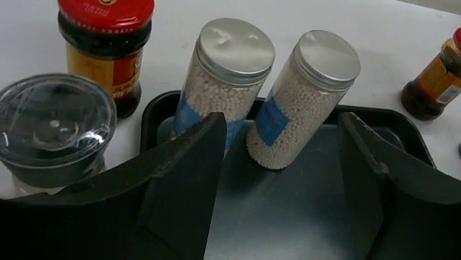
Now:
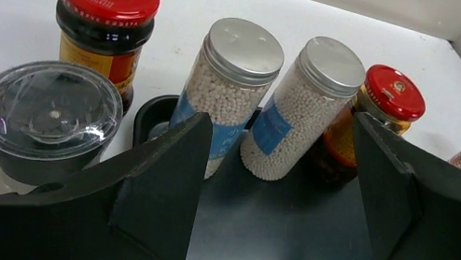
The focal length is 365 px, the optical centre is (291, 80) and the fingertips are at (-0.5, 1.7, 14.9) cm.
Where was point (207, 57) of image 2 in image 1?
[199, 59]
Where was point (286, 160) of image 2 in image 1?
[288, 150]
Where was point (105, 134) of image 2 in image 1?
[102, 139]
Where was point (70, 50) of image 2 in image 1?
[75, 56]
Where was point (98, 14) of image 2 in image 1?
[94, 23]
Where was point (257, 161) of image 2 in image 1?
[261, 152]
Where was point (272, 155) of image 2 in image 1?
[274, 146]
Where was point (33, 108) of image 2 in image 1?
[34, 119]
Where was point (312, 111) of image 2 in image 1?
[307, 105]
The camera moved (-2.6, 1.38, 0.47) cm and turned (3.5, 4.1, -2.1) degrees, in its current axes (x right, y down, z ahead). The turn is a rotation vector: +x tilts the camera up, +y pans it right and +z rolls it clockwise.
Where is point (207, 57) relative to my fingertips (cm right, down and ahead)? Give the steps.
Same point in image 1: (199, 59)
Lens distortion: small
Without the rotation = (199, 59) rotated by (-3.5, -4.1, 2.1) degrees = (171, 77)
Disparity in x = 171 - 207 = -36 px
Pixels from centre = 171 - 291 = -120 px
Depth = (focal length * move right - pixels from centre * move ahead) / disparity = (365 * (-2.6) - (-120) * 0.47) / (-36) = (-949 - (-56.4)) / (-36) = -892.6 / (-36) = 24.8 cm
Right of the camera = (x - centre x) * depth / focal length = (207 - 291) * 24.8 / 365 = -5.7 cm
Down from the camera = (y - centre y) * depth / focal length = (57 - 80) * 24.8 / 365 = -1.6 cm
Offset = (right, down, depth) - fingertips = (-5.7, -1.6, 24.8) - (-0.5, 1.7, 14.9) = (-5.2, -3.3, 9.9) cm
If I closed now, would that point be between the fingertips? no
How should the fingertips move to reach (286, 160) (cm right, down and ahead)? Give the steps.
Same point in image 1: (288, 150)
Lens distortion: small
Without the rotation = (288, 150) rotated by (-3.5, -4.1, 2.1) degrees = (259, 173)
Disparity in x = 259 - 286 = -27 px
Pixels from centre = 259 - 291 = -32 px
Depth = (focal length * move right - pixels from centre * move ahead) / disparity = (365 * (-2.6) - (-32) * 0.47) / (-27) = (-949 - (-15.04)) / (-27) = -933.96 / (-27) = 34.6 cm
Right of the camera = (x - centre x) * depth / focal length = (286 - 291) * 34.6 / 365 = -0.5 cm
Down from the camera = (y - centre y) * depth / focal length = (160 - 80) * 34.6 / 365 = 7.6 cm
Offset = (right, down, depth) - fingertips = (-0.5, 7.6, 34.6) - (-0.5, 1.7, 14.9) = (0.0, 5.9, 19.7) cm
If I closed now, would that point be between the fingertips? no
